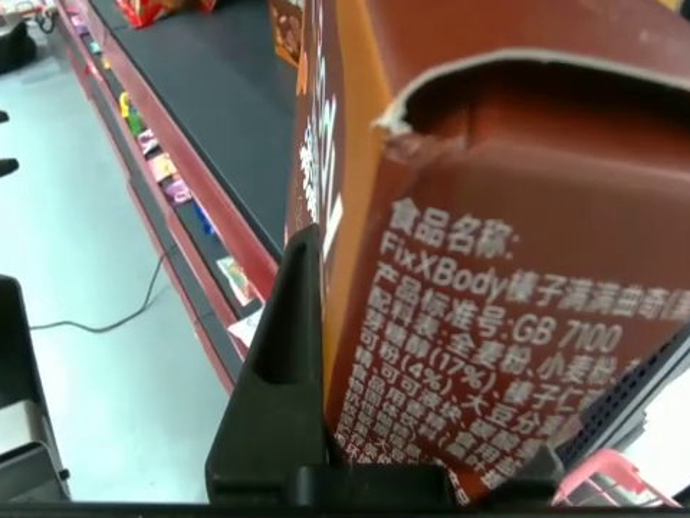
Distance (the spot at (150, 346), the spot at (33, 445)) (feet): 3
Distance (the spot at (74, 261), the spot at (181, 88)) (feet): 4
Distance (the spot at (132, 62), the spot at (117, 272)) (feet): 4
